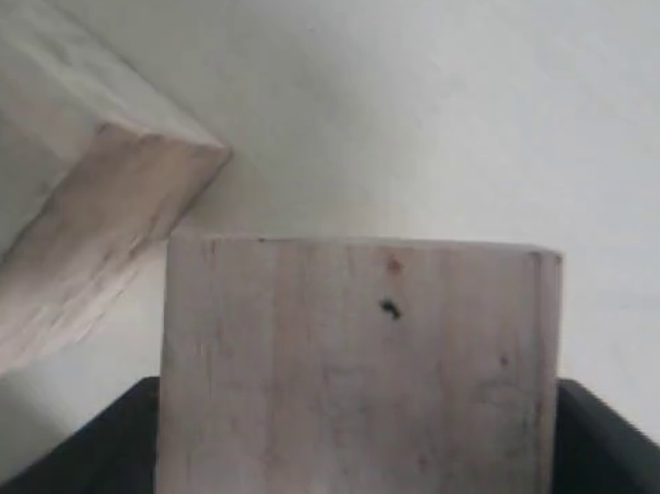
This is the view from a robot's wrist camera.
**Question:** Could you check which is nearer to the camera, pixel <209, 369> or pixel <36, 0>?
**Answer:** pixel <209, 369>

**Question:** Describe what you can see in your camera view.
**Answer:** A pale wooden block with a few dark marks is right in front of me between the dark tips of my gripper, with another wooden piece at the left, both against a plain whitish surface.

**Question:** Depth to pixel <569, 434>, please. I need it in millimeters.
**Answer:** 102 mm

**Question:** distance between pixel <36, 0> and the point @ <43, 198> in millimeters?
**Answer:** 88 mm

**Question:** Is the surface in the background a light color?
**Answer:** Yes, the background surface is a light, whitish color.

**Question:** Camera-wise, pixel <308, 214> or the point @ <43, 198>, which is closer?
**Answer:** the point @ <43, 198>

